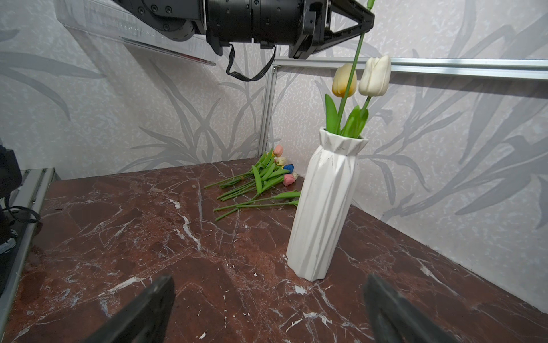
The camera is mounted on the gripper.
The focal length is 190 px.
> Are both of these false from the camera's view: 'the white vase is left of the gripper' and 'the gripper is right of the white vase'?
yes
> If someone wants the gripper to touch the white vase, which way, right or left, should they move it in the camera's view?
right
